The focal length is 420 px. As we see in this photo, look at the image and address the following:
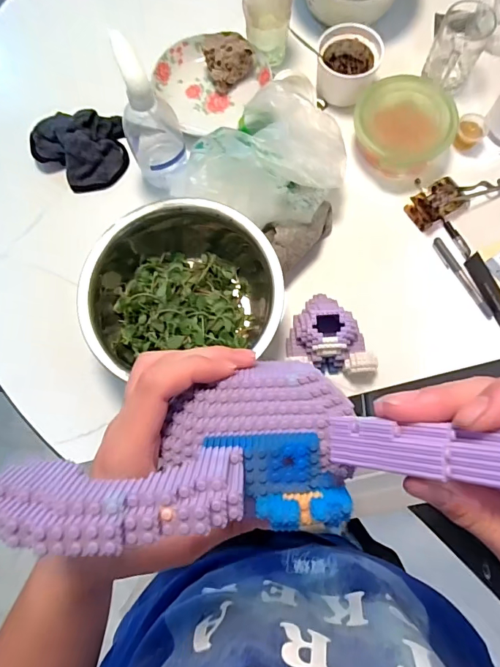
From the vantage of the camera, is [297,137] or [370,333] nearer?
[297,137]

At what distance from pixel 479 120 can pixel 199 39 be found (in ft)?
1.535

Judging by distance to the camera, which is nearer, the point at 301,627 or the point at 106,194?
the point at 301,627

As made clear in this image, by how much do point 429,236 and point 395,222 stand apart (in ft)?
0.178

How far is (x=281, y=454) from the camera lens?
0.200 meters

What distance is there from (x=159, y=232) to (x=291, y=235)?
209 mm

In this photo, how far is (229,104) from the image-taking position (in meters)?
0.682

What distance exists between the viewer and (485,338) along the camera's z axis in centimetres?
60.7

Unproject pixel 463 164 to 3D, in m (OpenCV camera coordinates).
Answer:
(0.335, -0.265, 0.655)

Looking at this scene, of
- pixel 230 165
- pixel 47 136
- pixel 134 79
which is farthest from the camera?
pixel 47 136

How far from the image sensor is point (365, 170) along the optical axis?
25.96 inches

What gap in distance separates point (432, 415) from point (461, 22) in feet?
2.416

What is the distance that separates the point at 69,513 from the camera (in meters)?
0.156

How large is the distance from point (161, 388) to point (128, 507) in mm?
69

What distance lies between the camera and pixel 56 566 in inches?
9.06

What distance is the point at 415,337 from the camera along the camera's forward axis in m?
0.658

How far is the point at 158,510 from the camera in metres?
0.161

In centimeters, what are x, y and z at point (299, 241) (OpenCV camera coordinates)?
(6.8, -12.7, 57.7)

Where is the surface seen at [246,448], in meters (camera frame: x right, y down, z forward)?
(-0.002, 0.055, 0.199)

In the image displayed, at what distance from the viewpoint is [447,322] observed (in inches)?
24.92

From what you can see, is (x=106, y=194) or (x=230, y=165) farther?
(x=106, y=194)

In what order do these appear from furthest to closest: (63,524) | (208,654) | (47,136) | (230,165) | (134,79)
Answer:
1. (47,136)
2. (230,165)
3. (134,79)
4. (208,654)
5. (63,524)

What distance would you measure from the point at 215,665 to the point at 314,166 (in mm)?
557
